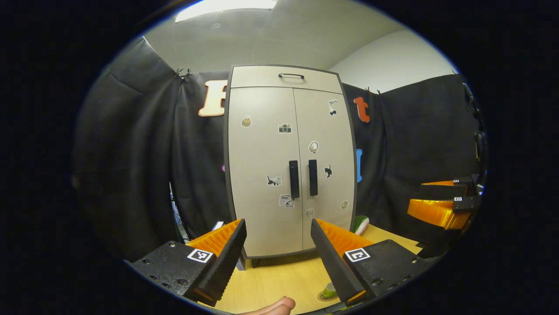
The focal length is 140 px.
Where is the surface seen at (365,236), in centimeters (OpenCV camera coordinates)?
(52.1, 52.5, 60.3)

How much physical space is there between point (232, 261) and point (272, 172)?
1.198 feet

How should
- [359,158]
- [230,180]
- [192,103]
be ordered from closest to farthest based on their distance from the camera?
[230,180] < [192,103] < [359,158]

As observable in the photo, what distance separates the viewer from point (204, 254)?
61 mm

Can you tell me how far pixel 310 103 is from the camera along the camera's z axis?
1.578 feet

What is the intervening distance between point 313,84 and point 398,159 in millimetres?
888

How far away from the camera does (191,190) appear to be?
27.02 inches

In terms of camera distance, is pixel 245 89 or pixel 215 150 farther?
pixel 215 150

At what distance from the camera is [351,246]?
79 millimetres

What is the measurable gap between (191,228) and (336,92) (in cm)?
116.2

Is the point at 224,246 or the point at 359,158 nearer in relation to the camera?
the point at 224,246

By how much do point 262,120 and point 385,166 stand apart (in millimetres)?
1040

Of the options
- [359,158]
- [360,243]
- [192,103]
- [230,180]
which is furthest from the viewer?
[359,158]

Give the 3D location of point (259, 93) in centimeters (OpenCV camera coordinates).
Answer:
(-7.3, -27.1, 44.8)

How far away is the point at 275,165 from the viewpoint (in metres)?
0.444

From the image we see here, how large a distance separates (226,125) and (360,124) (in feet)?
2.946

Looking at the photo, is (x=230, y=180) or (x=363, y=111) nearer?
(x=230, y=180)

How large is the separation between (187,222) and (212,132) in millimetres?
653

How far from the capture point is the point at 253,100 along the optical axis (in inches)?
17.37

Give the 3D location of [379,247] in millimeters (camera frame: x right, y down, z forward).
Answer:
(70, 69, 59)

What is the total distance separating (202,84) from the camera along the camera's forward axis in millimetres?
695

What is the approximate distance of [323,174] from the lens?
1.559 ft

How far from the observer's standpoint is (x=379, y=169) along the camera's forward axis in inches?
35.33
